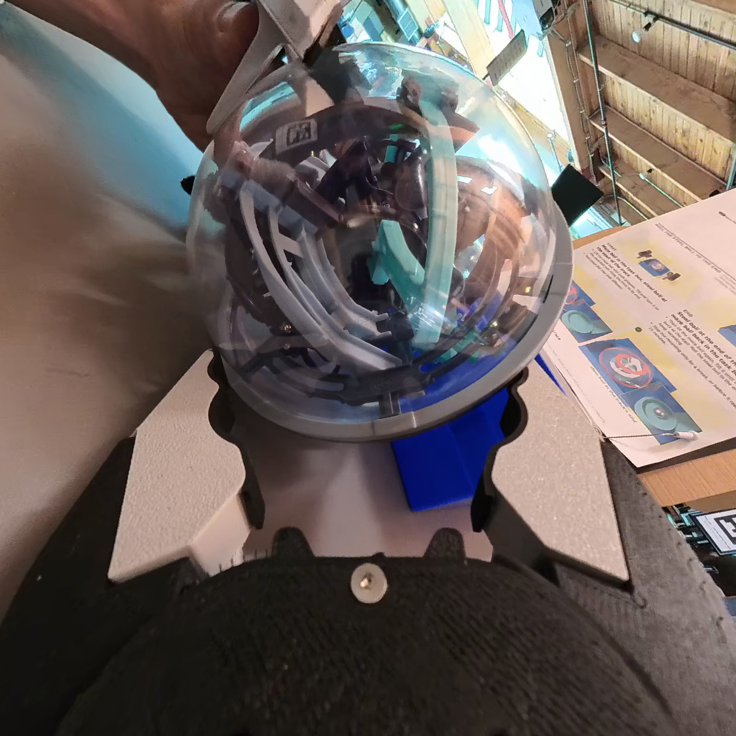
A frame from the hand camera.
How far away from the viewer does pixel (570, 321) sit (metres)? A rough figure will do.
0.39 m.
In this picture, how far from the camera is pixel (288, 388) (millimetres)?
102 mm.
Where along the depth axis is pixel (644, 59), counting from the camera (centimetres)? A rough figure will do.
398 cm.
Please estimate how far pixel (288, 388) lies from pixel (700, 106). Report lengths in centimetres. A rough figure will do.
589 cm.
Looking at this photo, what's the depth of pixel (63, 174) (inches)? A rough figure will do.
6 in.
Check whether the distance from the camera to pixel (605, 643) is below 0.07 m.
Yep.
